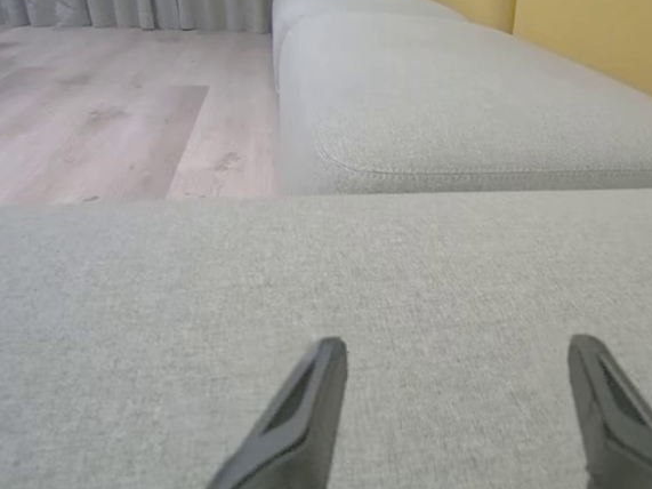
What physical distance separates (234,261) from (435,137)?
1.130 ft

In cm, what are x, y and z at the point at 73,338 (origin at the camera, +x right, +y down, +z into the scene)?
(-9.3, 3.6, 23.1)

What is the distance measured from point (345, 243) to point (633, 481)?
0.771 feet

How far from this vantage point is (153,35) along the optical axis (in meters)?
3.251

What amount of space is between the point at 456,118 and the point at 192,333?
0.454 meters

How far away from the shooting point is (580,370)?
0.297 ft

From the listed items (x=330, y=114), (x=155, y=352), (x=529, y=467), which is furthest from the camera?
(x=330, y=114)

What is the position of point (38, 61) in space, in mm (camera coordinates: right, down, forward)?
(-1126, -723, 2605)

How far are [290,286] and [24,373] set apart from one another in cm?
10.1

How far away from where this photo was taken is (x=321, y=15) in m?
1.408

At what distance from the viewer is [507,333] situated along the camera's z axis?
0.696ft

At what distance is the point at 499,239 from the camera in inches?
11.55

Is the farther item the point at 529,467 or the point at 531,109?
the point at 531,109

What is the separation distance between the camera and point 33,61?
2.598 metres

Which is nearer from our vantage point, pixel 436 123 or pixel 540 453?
pixel 540 453

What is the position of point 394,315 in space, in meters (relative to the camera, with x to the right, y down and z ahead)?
(0.028, 0.029, 0.228)

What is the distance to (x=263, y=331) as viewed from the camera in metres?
0.225

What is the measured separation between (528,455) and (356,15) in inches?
49.75

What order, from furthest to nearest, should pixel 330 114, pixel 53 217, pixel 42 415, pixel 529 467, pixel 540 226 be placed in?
pixel 330 114 → pixel 53 217 → pixel 540 226 → pixel 42 415 → pixel 529 467

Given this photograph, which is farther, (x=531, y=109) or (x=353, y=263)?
(x=531, y=109)

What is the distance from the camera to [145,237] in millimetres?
319

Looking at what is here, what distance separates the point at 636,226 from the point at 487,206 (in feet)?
0.305

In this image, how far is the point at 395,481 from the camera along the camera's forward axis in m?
0.156
